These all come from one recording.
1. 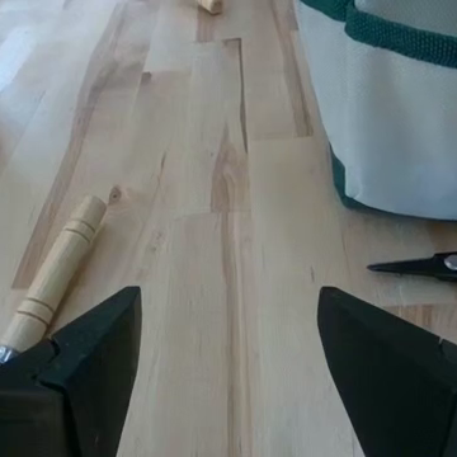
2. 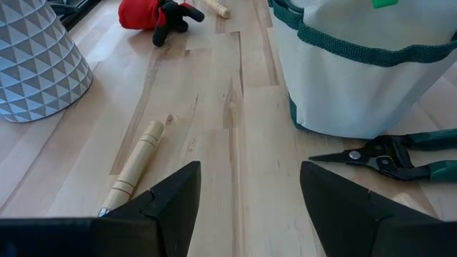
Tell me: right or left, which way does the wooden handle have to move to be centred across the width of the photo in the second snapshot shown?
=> right
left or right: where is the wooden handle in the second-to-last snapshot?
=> left
